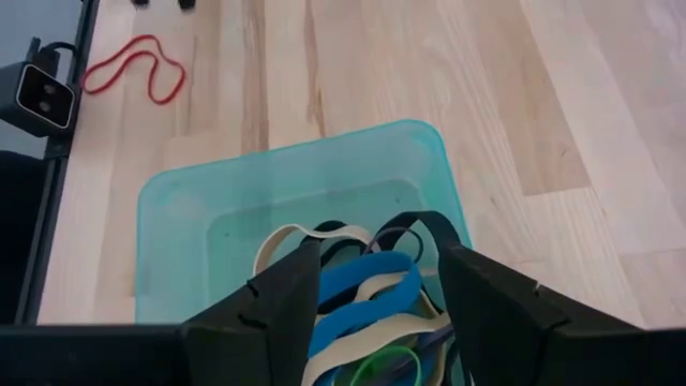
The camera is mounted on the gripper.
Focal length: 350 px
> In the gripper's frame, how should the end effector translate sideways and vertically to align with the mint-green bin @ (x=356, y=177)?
Left by 0.2 centimetres, down by 2.5 centimetres
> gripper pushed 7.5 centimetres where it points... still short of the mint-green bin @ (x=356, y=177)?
Yes
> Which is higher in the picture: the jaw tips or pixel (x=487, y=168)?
Pixel (x=487, y=168)
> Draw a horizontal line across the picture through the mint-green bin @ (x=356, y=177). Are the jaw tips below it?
Yes
